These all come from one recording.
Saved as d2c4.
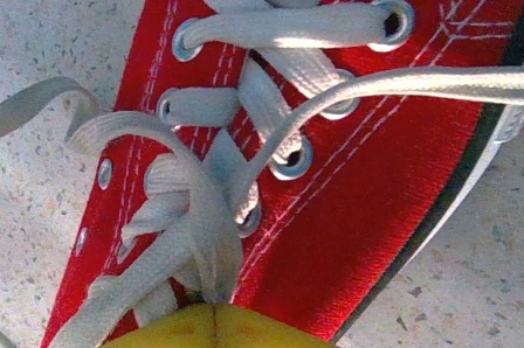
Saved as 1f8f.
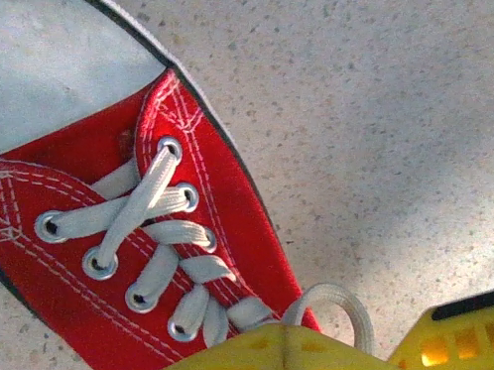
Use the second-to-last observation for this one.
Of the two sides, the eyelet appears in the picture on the right.
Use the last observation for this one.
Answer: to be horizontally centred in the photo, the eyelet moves right.
